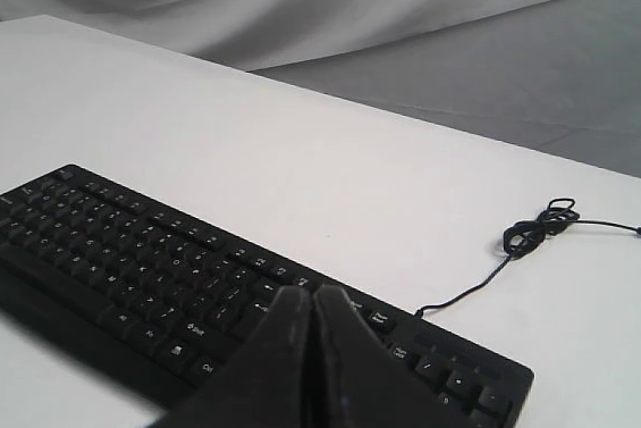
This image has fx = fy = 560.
How far must you still advance to be level with the keyboard at (135, 269)?
a. 25.3 cm
b. 62.3 cm
c. 39.7 cm
d. 97.6 cm
a.
The keyboard at (135, 269) sideways from the fingers: how far?
a. right: 11.7 cm
b. left: 11.7 cm
b.
